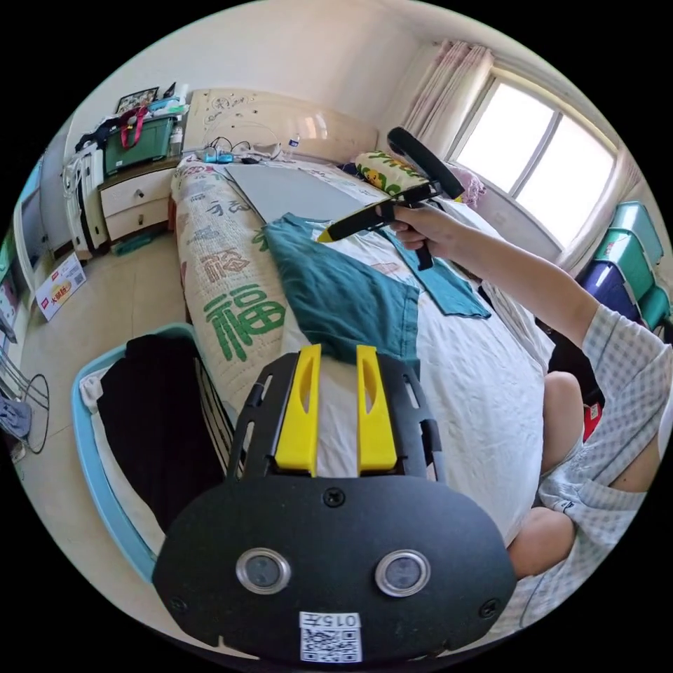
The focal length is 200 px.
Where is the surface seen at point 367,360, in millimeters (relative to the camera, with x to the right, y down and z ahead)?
(16, 10, 106)

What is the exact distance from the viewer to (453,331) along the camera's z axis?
0.998ft

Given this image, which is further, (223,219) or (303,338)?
(223,219)

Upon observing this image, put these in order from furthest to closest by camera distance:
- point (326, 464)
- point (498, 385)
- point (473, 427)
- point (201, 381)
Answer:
point (201, 381) → point (498, 385) → point (473, 427) → point (326, 464)

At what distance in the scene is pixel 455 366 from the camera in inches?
9.99

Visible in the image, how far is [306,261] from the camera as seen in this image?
0.277 m

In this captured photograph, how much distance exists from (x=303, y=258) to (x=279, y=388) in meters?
0.246

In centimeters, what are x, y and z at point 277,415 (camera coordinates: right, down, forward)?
(-2.5, 3.0, 7.5)

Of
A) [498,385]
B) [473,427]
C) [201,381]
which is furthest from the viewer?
[201,381]

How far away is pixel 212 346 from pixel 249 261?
160 mm

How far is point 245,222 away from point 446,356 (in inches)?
18.73

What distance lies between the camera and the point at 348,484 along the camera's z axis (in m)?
0.049

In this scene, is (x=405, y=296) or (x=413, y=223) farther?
(x=405, y=296)

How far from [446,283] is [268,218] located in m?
0.435

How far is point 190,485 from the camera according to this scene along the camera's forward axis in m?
0.221

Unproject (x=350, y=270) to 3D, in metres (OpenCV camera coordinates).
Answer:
(0.019, -0.116, 0.306)

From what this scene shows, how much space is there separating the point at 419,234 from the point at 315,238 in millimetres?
203

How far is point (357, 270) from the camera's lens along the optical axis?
1.032 feet

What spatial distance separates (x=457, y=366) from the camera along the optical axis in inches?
10.06

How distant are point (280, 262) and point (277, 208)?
26.3 centimetres

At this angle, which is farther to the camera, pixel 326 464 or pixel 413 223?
pixel 413 223

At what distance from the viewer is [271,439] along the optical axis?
0.066 metres

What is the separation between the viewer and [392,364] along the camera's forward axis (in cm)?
10.1
